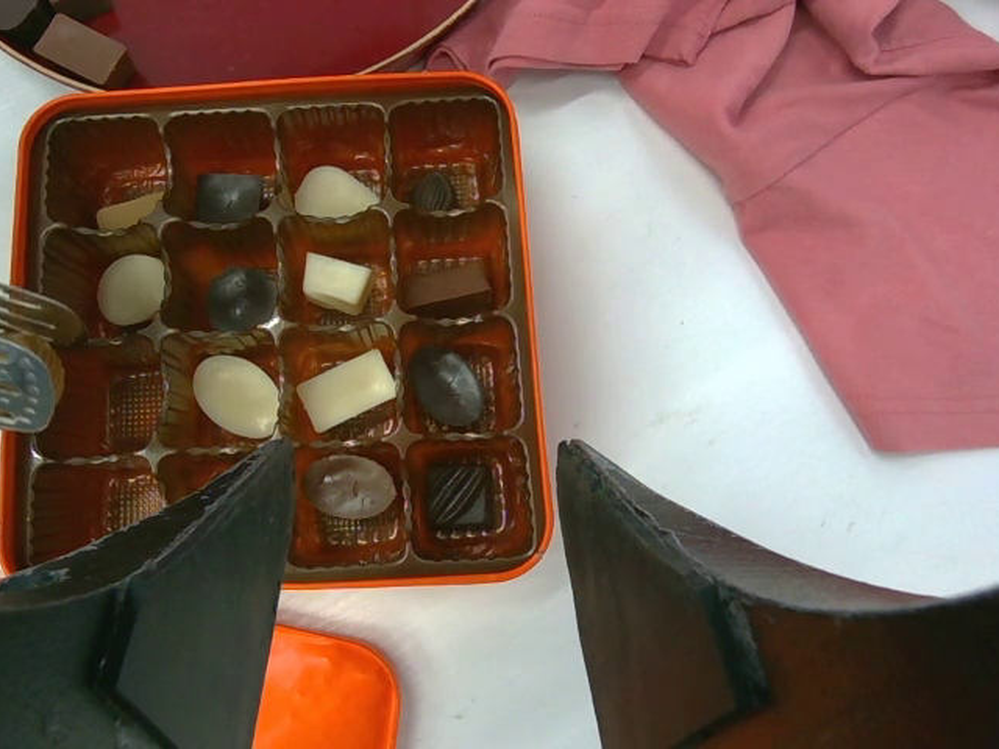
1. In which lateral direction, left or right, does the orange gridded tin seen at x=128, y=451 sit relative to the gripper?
Left
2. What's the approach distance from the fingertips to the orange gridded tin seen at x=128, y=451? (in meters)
0.060 m
